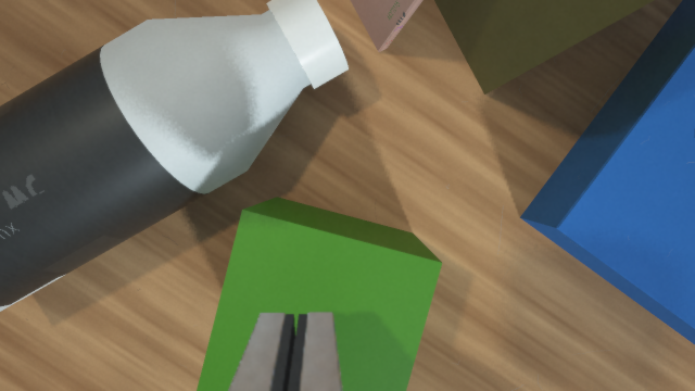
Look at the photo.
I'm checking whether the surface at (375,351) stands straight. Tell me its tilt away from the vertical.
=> 90°
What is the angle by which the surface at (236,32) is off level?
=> 35°
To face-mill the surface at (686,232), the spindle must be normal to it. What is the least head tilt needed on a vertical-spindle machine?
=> 0°
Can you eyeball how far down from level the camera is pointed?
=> 87°
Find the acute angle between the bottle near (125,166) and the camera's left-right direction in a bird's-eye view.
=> 29°
